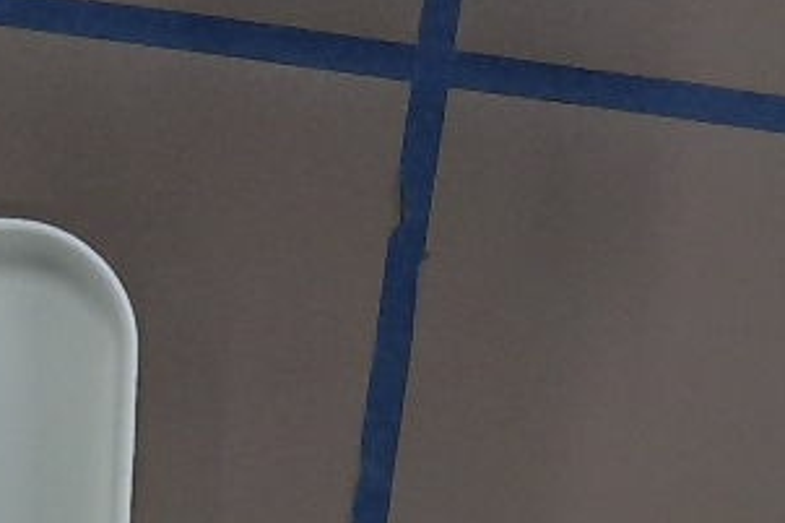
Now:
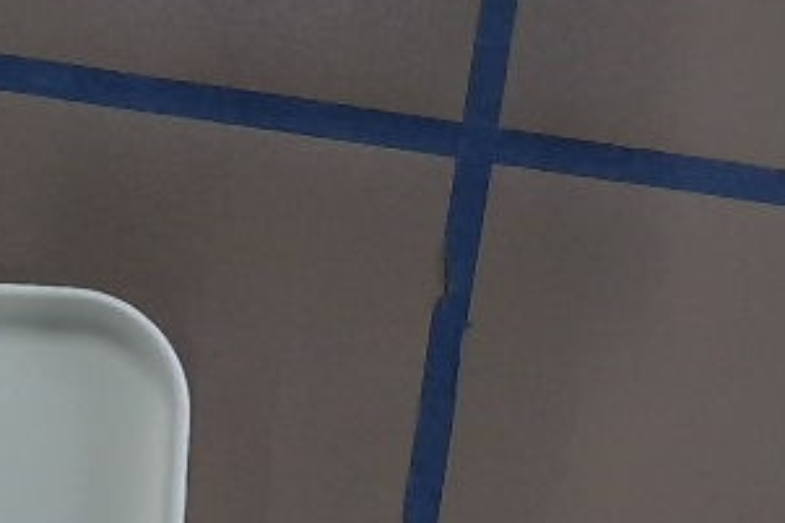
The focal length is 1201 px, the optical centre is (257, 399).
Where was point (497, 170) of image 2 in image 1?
[454, 95]
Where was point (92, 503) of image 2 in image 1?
[40, 443]
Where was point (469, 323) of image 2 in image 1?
[426, 253]
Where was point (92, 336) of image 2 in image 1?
[38, 270]
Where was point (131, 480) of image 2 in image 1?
[79, 418]
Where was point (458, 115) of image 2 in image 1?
[412, 38]
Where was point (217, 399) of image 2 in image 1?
[167, 334]
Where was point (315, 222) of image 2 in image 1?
[267, 150]
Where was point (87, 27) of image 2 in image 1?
out of view
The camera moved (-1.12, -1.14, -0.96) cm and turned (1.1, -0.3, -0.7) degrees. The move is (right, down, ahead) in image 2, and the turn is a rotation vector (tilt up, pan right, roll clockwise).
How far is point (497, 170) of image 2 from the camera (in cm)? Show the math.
Match in image 1: (454, 95)
Lens distortion: small
Corrected for the turn = (454, 95) rotated by (-1.1, 0.3, 0.7) degrees = (463, 122)
Disparity in y = 122 − 170 = -48 px
Pixels from centre = 122 − 399 = -277 px
Depth = (focal length × move down − pixels from centre × move ahead) ÷ disparity = (1201 × (-1.14) − (-277) × (-0.96)) ÷ (-48) = (-1369.14 − 265.92) ÷ (-48) = -1635.06 ÷ (-48) = 34.1 cm
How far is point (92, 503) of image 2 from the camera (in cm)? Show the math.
Match in image 1: (40, 443)
Lens distortion: small
Corrected for the turn = (40, 443) rotated by (-1.1, 0.3, 0.7) degrees = (46, 463)
Disparity in x = 46 − 92 = -46 px
Pixels from centre = 46 − 257 = -211 px
Depth = (focal length × move right − pixels from centre × move ahead) ÷ disparity = (1201 × (-1.12) − (-211) × (-0.96)) ÷ (-46) = (-1345.12 − 202.56) ÷ (-46) = -1547.68 ÷ (-46) = 33.6 cm
